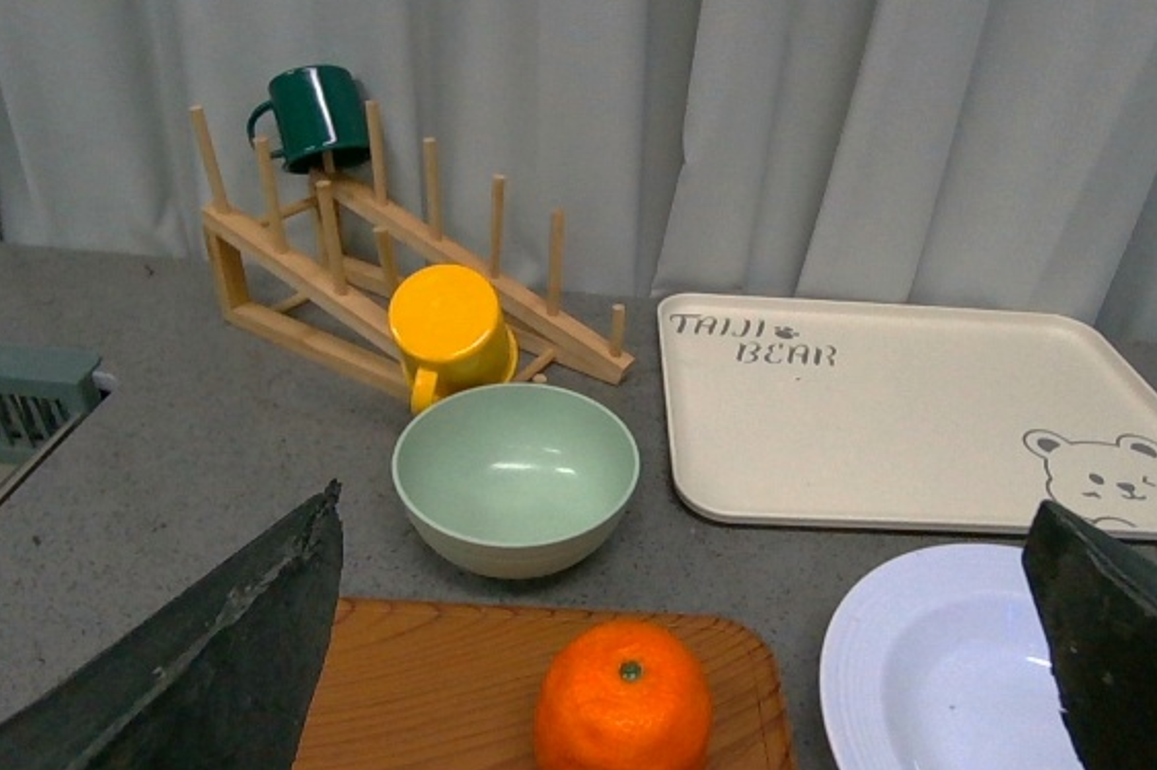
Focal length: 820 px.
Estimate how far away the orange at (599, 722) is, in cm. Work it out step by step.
Real size ≈ 7.0 cm
Endpoints: (535, 722), (712, 722)
Size in pixels = 712 - 535 = 177 px
Depth = focal length * real size / size in pixels = 820 * 7.0 / 177 = 32.4 cm
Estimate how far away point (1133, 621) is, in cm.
8.0
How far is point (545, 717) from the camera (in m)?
0.323
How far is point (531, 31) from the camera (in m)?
0.632
